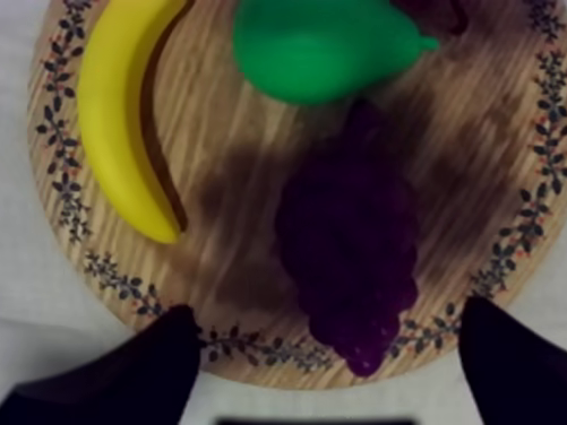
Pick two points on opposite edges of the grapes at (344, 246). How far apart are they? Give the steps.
Physical size ≈ 6.3 cm
Edge pixels: (285, 271), (415, 217)
Size in pixels = √((415 - 285)² + (271 - 217)²) = 141 px
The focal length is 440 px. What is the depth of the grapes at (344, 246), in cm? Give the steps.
Depth = focal length · physical size / size in pixels = 440 · 6.3 / 141 = 19.7 cm
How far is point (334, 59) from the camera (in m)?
0.162
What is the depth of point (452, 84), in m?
0.211
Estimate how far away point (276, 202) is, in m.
0.219
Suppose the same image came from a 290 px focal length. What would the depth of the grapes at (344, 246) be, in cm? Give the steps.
Depth = focal length · physical size / size in pixels = 290 · 6.3 / 141 = 13.0 cm
